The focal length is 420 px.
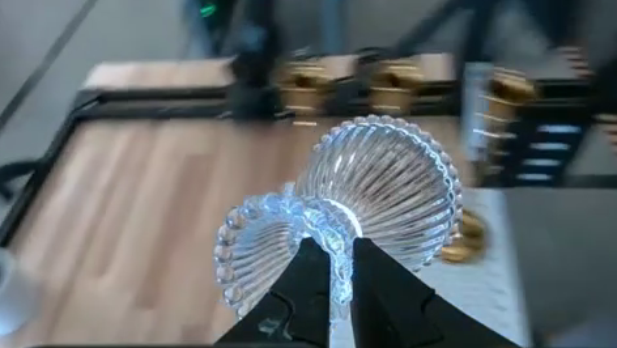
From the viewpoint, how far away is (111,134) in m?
0.81

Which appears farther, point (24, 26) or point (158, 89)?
point (24, 26)

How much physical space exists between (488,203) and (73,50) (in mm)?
2811

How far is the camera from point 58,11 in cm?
292.0

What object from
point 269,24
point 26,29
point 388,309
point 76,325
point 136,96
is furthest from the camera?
point 26,29

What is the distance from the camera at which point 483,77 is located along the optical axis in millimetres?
677

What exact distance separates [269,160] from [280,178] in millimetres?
47

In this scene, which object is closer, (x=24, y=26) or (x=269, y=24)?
(x=269, y=24)

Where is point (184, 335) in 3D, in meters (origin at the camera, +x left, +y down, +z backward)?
(0.161, 0.211, -0.538)

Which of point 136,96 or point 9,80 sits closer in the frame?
point 136,96

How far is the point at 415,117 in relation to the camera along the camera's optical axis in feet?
2.52

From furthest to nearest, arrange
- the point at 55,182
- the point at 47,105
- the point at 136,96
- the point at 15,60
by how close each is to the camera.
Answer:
the point at 15,60
the point at 47,105
the point at 136,96
the point at 55,182

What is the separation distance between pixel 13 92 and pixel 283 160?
236.0cm

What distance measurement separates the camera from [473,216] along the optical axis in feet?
1.44

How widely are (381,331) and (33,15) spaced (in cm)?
361.6

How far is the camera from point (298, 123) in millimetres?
790

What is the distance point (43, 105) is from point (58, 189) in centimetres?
189.4

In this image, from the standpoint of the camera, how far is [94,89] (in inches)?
34.30

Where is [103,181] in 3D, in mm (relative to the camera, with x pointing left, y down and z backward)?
(356, 13, -725)

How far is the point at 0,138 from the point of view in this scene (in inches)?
83.45

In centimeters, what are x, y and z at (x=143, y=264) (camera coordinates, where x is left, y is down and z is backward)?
(24.4, 13.4, -61.1)

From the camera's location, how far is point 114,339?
540mm

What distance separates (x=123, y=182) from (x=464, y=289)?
578 millimetres
